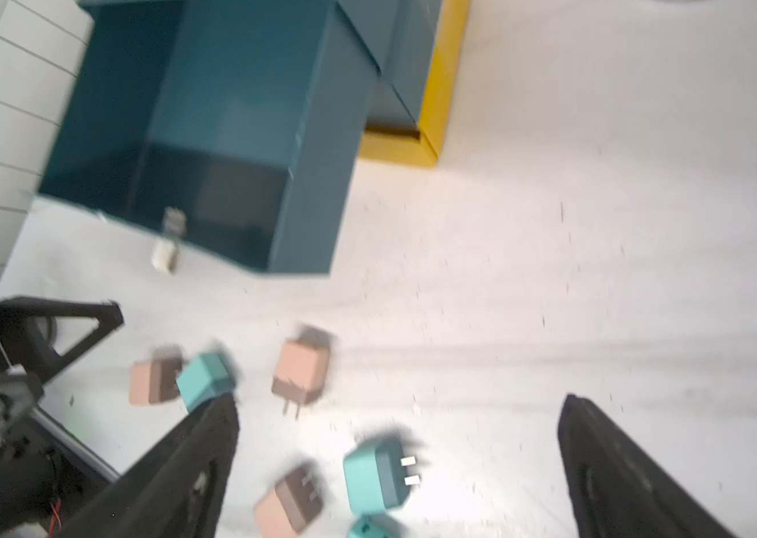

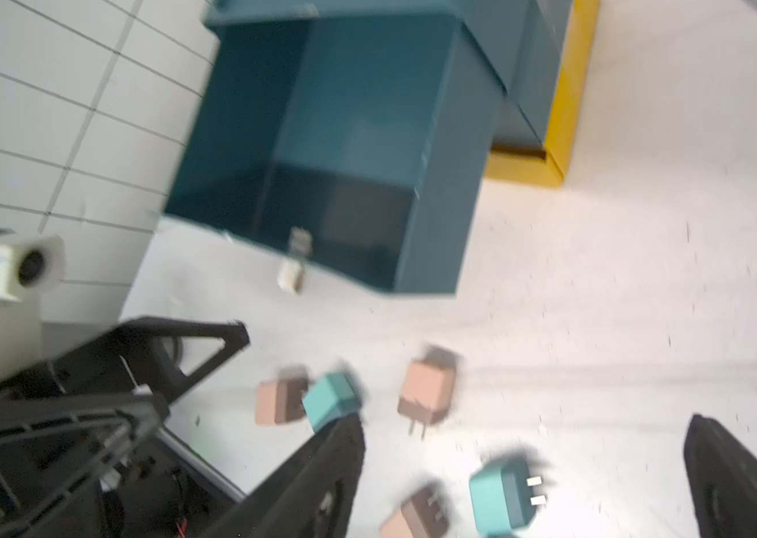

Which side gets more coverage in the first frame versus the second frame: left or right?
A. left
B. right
B
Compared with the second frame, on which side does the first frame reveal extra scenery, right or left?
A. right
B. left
A
